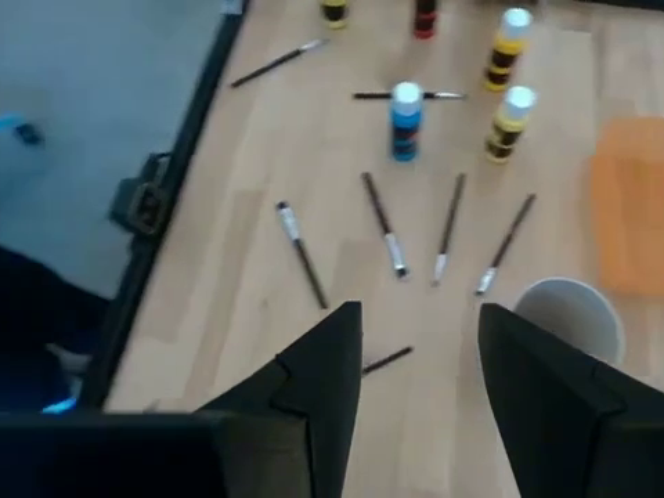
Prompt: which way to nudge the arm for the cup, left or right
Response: right

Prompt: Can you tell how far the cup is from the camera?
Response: about 37 centimeters

